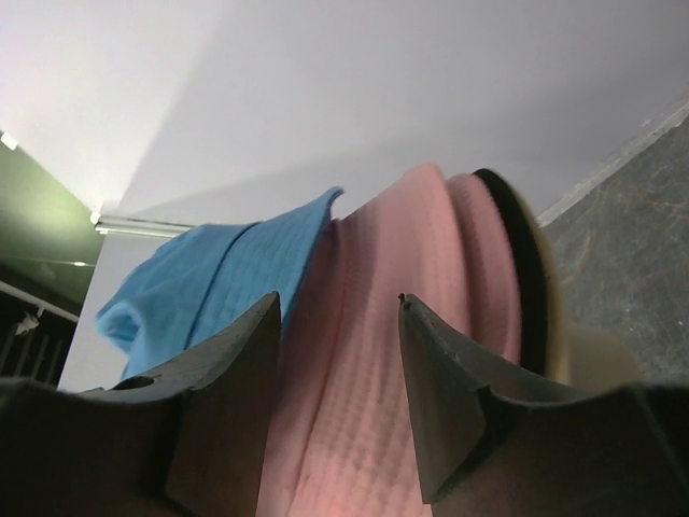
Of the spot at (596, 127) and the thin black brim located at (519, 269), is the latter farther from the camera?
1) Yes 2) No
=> 2
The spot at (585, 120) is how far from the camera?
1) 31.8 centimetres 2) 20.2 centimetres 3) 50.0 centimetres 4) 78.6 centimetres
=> 3
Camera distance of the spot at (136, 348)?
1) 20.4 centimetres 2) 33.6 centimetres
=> 1
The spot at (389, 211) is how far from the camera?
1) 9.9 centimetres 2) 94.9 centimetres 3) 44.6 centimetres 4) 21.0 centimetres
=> 4
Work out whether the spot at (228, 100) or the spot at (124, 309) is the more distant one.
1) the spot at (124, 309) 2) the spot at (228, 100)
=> 2
